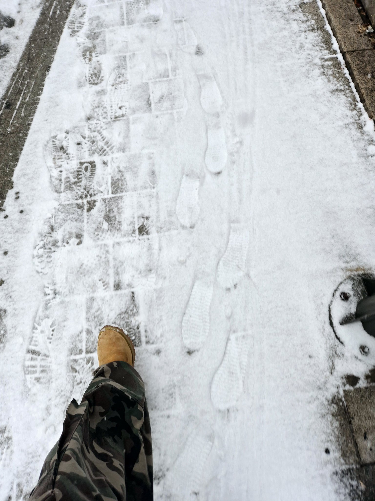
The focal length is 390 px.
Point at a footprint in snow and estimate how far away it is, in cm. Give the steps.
Pixel: (230, 371)
Edge pixels: (220, 409), (242, 332)
Size in the image = √((242 − 220)² + (409 − 332)²) = 80 px
Real size ≈ 25.0 cm
Distance = focal length × real size / size in the image = 390 × 25.0 / 80 = 121.9 cm
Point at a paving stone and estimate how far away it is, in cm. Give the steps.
Pixel: (135, 263)
Edge pixels: (122, 289), (148, 238)
Size in the image = √((148 − 122)² + (289 − 238)²) = 57 px
Real size ≈ 20.4 cm
Distance = focal length × real size / size in the image = 390 × 20.4 / 57 = 139.6 cm
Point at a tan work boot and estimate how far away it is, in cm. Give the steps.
Pixel: (115, 346)
Edge pixels: (99, 332), (133, 363)
Size in the image = √((133 − 99)² + (363 − 332)²) = 46 px
Real size ≈ 14.5 cm
Distance = focal length × real size / size in the image = 390 × 14.5 / 46 = 122.9 cm
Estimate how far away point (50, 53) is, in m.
1.781
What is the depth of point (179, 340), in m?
1.301
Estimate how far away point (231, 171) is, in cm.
148.0
